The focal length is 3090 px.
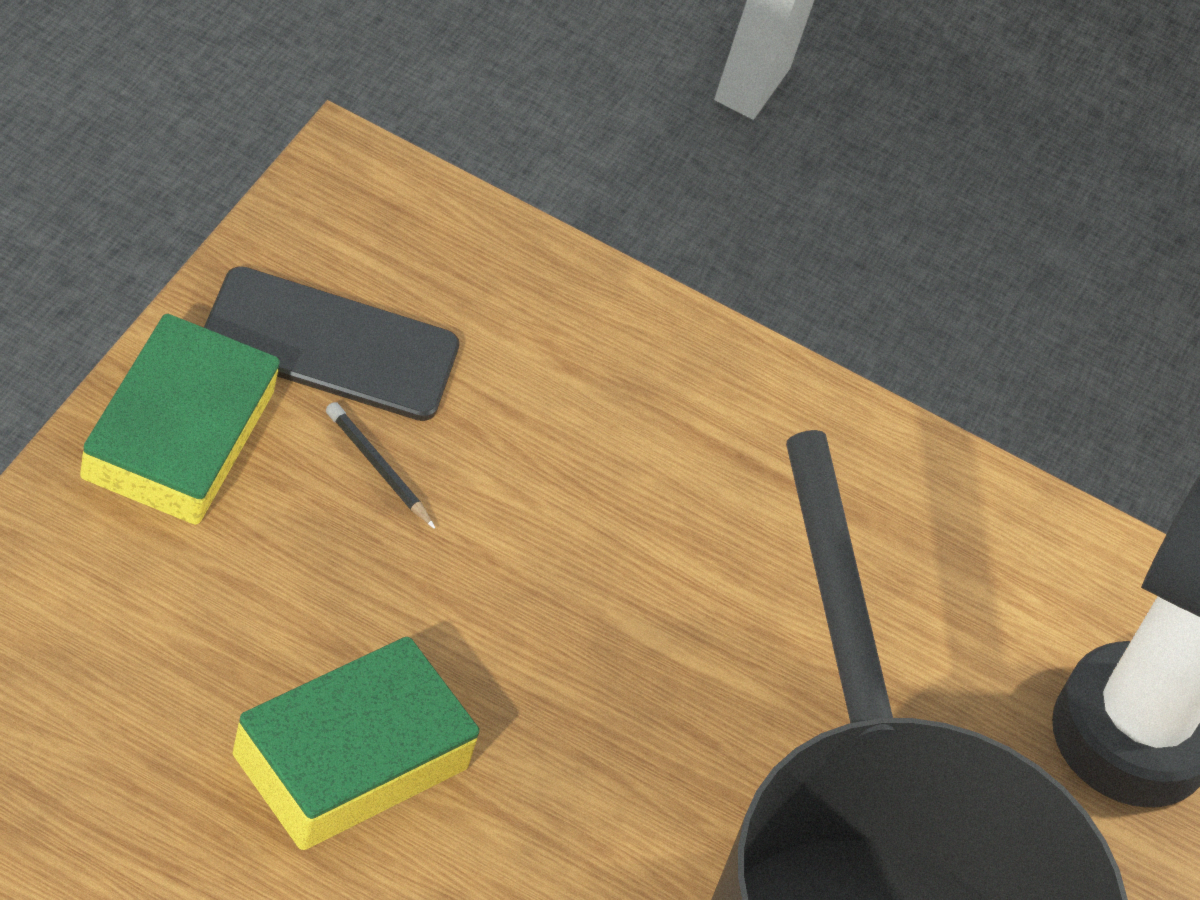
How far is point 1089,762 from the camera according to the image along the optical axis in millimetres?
1704

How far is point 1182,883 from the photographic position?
1691 millimetres

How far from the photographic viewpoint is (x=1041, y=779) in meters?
1.58

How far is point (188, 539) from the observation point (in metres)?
1.70

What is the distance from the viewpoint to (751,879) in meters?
1.63

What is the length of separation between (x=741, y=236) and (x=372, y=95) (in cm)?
39.6

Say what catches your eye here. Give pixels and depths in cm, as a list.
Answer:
- pencil [377,461]: 174.8 cm
- phone [337,342]: 179.6 cm

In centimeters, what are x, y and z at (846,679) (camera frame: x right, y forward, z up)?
(12.7, 158.9, -11.8)

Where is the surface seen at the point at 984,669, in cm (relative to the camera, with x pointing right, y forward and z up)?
(21.8, 175.5, -12.5)

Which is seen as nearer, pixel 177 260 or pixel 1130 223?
pixel 177 260

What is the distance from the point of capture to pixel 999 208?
3.19 metres

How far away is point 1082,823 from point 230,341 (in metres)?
0.55

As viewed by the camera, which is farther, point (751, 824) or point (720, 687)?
point (720, 687)

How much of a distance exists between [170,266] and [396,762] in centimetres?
139.0

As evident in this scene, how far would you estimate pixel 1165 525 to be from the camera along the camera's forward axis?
2.96 meters

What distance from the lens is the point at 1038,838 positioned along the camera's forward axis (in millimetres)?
1600

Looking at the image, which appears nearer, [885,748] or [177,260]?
[885,748]

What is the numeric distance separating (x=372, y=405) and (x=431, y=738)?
252 millimetres
